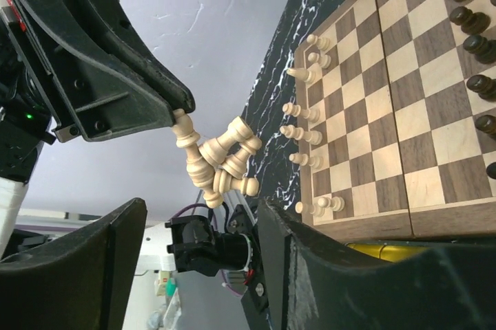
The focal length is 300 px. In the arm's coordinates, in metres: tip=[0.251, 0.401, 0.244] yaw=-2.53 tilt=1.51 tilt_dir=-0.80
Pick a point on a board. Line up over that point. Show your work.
Board: at (404, 150)
Where the gripper would land: (456, 242)
Error right in the picture ≈ -0.008 m
Error up in the picture ≈ 0.085 m
Picture right, in the arm's axes = (cos(yaw), sin(yaw)) = (cos(-2.53), sin(-2.53)) = (-0.819, -0.574)
Picture up, in the arm's axes = (-sin(yaw), cos(yaw)) = (0.574, -0.819)
Move = error right * picture right + error up * picture up = -0.008 * (-0.819, -0.574) + 0.085 * (0.574, -0.819) = (0.055, -0.065) m
New position = tip + move = (0.251, 0.401) + (0.055, -0.065) = (0.306, 0.336) m
Distance to move = sqrt(0.055^2 + (-0.065)^2) = 0.085 m
Already lined up (within 0.02 m)? 0.085 >= 0.02, so no
